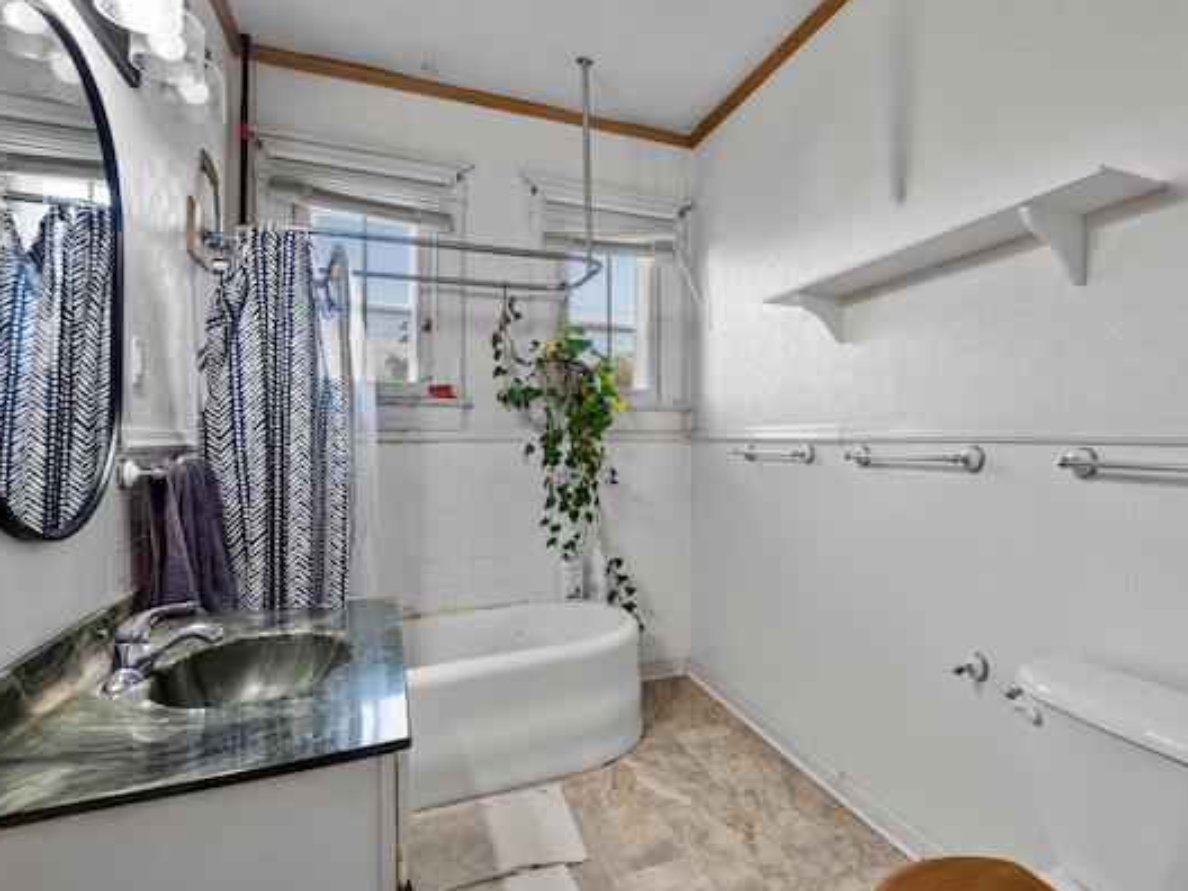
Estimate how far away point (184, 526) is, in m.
1.551
